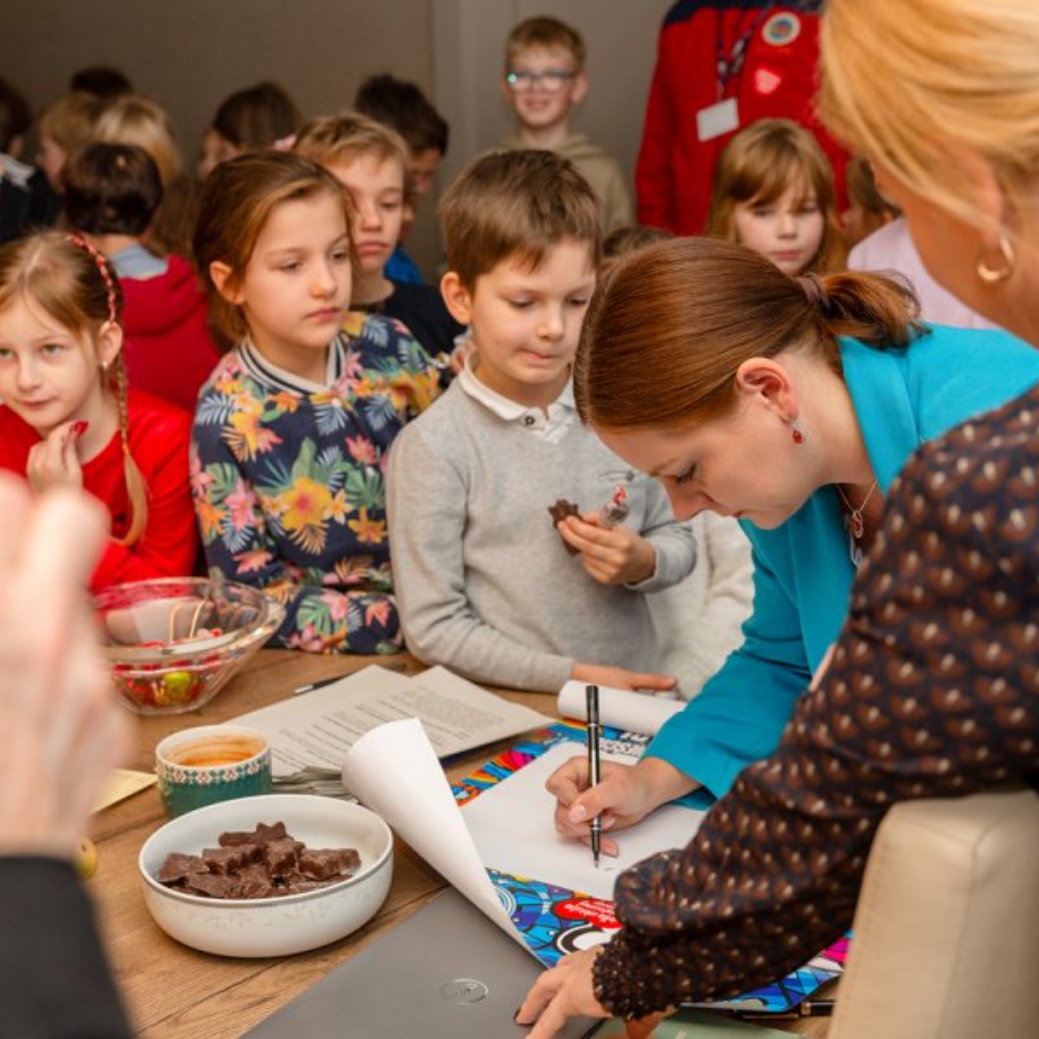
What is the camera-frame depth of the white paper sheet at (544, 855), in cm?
144.9
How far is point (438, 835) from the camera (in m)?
1.347
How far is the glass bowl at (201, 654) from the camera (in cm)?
187.5
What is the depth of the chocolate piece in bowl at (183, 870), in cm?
129.2
